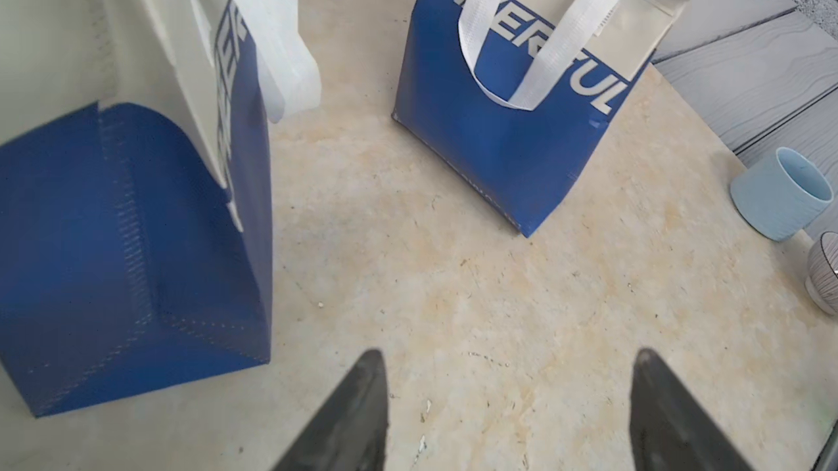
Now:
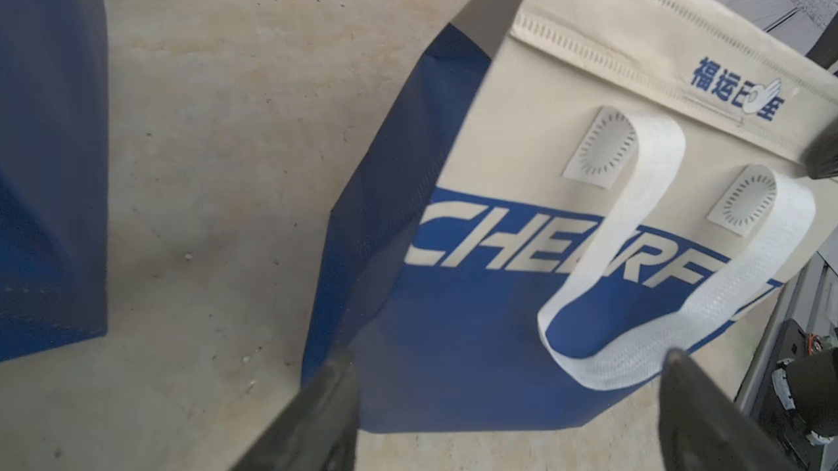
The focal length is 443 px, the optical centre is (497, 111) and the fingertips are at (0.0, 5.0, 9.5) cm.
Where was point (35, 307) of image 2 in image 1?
[232, 339]
